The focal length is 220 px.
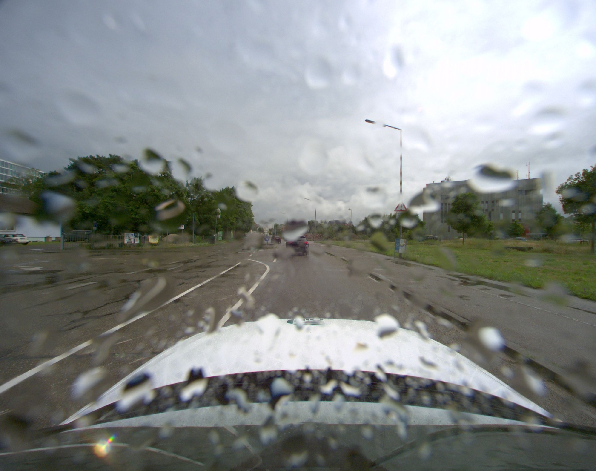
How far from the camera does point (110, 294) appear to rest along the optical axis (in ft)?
20.4

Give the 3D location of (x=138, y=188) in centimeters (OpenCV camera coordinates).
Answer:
(-1700, -475, 2318)

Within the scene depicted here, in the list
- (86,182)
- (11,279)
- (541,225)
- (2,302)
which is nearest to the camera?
(2,302)

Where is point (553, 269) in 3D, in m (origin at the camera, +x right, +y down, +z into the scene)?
(10.54, 1.46, 9.37)

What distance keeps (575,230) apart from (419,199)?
34.2 metres

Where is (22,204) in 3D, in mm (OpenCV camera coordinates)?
(-46246, -4787, 36926)

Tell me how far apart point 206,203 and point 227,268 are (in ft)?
77.4

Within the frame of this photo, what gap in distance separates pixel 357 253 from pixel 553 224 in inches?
1740

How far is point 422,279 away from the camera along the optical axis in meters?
7.35

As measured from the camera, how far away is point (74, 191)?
45886mm

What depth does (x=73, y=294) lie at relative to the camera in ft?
20.2

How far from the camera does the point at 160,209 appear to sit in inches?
976

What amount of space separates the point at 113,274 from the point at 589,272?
18.7m

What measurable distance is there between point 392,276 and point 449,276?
1952mm

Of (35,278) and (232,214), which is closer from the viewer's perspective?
(35,278)

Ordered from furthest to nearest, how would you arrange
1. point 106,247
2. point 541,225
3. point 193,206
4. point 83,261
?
point 541,225 → point 193,206 → point 106,247 → point 83,261

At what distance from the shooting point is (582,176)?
660 inches

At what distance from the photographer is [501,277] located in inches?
292

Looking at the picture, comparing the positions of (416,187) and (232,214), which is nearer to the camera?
(416,187)

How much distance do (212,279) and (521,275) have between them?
11.0 m

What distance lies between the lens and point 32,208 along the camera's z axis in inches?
1467

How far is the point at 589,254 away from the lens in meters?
15.7

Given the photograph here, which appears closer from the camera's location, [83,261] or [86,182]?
[83,261]
